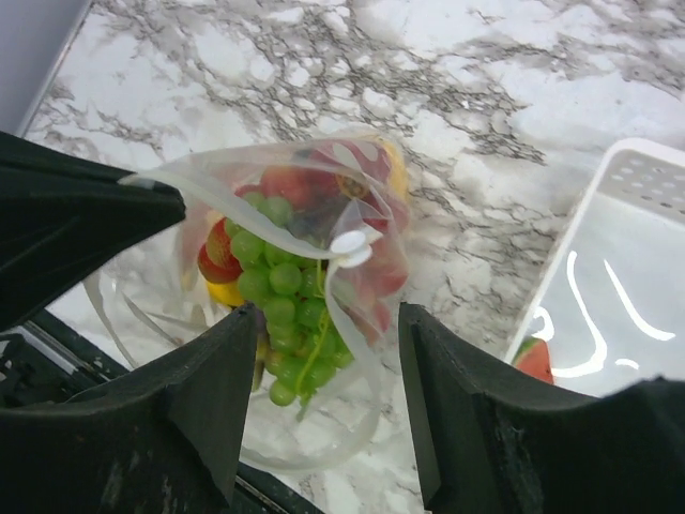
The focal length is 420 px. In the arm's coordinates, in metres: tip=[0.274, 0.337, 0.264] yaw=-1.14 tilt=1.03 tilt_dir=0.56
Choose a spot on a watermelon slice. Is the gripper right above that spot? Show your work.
Watermelon slice: at (531, 359)
Going straight down, the gripper lands at: (398, 319)
Offset right in the image ~ 0.108 m
Offset up in the image ~ -0.032 m
Image right, in the arm's axes = (cos(yaw), sin(yaw)) = (cos(-1.14), sin(-1.14)) = (0.418, -0.909)
Image up, in the arm's axes = (-sin(yaw), cos(yaw)) = (0.909, 0.418)
Move = offset right * image right + offset up * image up = 0.108 * (0.418, -0.909) + (-0.032) * (0.909, 0.418) = (0.016, -0.112) m
Target = tip + move = (0.274, 0.337) + (0.016, -0.112) = (0.290, 0.225) m
Distance to move = sqrt(0.016**2 + (-0.112)**2) = 0.113 m
Lined up (within 0.02 m)? 0.113 >= 0.02, so no
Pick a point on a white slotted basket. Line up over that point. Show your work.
White slotted basket: at (605, 307)
Going straight down, the gripper lands at: (398, 319)
Offset right in the image ~ 0.174 m
Offset up in the image ~ 0.008 m
Image right, in the arm's axes = (cos(yaw), sin(yaw)) = (cos(-1.14), sin(-1.14)) = (0.418, -0.909)
Image up, in the arm's axes = (-sin(yaw), cos(yaw)) = (0.909, 0.418)
Move = offset right * image right + offset up * image up = 0.174 * (0.418, -0.909) + 0.008 * (0.909, 0.418) = (0.080, -0.155) m
Target = tip + move = (0.274, 0.337) + (0.080, -0.155) = (0.354, 0.182) m
Distance to move = sqrt(0.080**2 + (-0.155)**2) = 0.174 m
Lined up already (within 0.02 m)? 0.174 >= 0.02, so no
